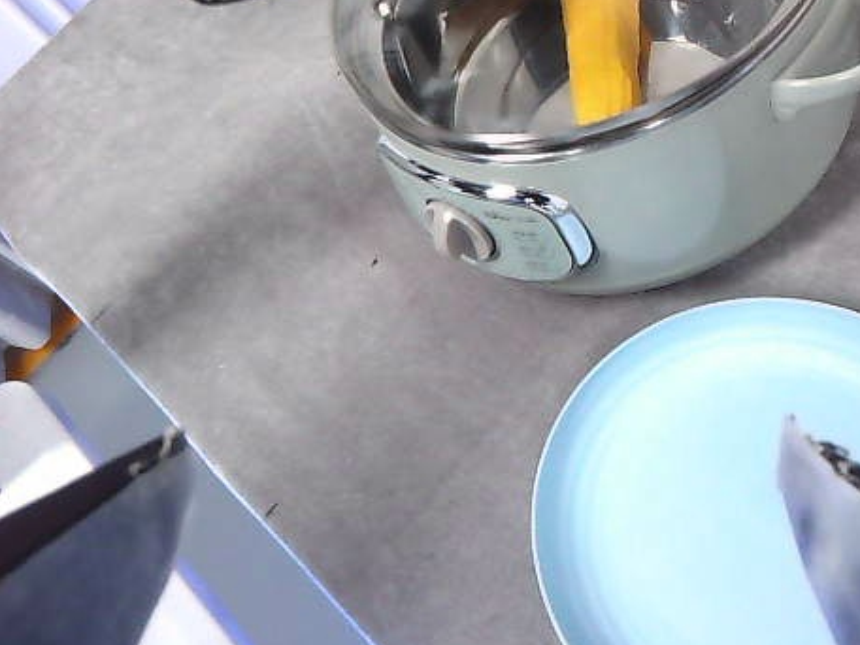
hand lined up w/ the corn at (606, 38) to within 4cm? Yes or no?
No

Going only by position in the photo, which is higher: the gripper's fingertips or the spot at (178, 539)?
The gripper's fingertips.

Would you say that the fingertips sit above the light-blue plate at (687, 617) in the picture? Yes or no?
Yes.

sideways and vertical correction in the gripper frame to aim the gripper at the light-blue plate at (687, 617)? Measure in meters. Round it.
0.08m right, 0.19m down.

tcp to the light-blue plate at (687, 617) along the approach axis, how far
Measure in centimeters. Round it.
About 17cm.

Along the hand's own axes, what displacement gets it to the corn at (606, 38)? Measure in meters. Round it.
0.06m right, 0.03m up, 0.34m forward.

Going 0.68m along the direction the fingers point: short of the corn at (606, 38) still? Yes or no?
No

